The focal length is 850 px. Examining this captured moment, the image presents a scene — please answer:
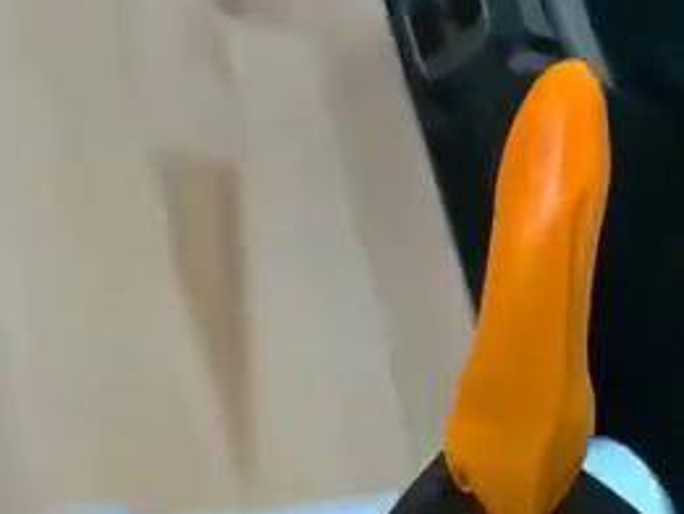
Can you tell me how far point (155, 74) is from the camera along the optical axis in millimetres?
323

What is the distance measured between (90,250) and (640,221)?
390 mm

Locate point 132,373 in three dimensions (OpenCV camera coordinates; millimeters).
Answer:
(-64, 36, 265)

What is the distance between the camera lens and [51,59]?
0.987 feet

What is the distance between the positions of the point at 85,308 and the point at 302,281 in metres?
0.082

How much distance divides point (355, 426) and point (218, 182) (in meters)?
0.101

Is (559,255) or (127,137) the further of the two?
(127,137)

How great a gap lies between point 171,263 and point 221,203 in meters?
0.034

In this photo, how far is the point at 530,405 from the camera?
0.279 feet

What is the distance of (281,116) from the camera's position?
13.75 inches

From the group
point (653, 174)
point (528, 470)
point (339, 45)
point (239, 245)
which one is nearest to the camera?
point (528, 470)

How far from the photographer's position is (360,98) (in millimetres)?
380

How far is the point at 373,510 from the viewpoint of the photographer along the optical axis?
28.8 centimetres

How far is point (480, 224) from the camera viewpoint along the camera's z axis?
1.220ft

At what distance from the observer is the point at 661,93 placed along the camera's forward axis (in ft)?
2.007

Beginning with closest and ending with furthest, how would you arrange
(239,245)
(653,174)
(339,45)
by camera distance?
(239,245) < (339,45) < (653,174)

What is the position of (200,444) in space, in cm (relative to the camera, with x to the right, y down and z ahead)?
(-4.4, 5.9, 26.6)

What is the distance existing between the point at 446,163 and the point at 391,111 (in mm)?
34

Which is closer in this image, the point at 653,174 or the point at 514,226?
the point at 514,226

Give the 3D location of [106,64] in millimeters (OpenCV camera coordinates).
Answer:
(-81, -66, 312)

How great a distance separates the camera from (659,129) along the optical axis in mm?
593

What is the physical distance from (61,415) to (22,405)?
1.1 centimetres
